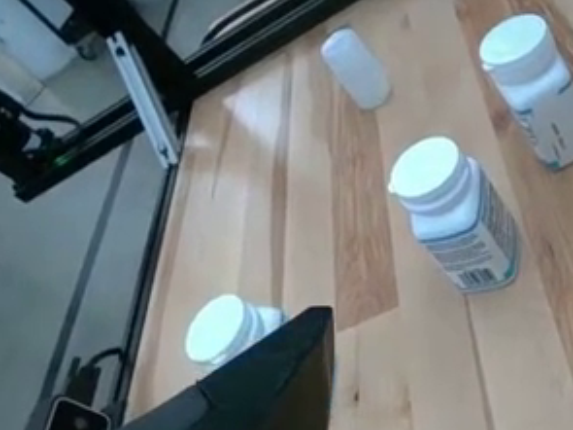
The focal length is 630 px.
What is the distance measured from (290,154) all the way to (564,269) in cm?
30.3

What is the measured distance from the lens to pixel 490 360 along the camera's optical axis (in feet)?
1.05

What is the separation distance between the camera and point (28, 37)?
424.3 centimetres

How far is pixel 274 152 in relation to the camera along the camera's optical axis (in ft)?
1.95

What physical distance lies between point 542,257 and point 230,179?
0.34 meters

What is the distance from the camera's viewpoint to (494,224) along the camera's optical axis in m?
0.32

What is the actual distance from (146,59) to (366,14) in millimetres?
257

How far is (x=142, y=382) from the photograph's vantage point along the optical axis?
1.650ft

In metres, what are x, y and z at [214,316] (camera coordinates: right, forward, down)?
(-0.037, 0.349, 0.054)

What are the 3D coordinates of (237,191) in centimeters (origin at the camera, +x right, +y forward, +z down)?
(-4.1, 59.2, -2.1)

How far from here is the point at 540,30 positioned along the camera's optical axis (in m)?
0.32

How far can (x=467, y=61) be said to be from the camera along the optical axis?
49.5 centimetres

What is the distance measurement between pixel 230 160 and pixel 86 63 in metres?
3.86

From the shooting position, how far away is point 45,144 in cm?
88.6

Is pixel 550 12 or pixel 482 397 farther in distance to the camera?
pixel 550 12

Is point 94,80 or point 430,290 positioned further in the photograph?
point 94,80

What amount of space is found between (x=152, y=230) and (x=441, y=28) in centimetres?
33.6

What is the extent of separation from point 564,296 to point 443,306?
0.239ft

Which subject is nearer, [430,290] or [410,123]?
[430,290]

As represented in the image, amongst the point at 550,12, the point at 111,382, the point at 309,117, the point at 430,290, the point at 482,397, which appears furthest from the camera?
the point at 309,117

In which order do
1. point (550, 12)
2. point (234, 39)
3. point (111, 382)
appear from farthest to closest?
point (234, 39) > point (111, 382) > point (550, 12)

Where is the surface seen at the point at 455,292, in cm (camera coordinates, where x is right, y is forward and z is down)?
(10.0, 36.2, 4.6)

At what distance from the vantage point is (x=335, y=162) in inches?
20.64
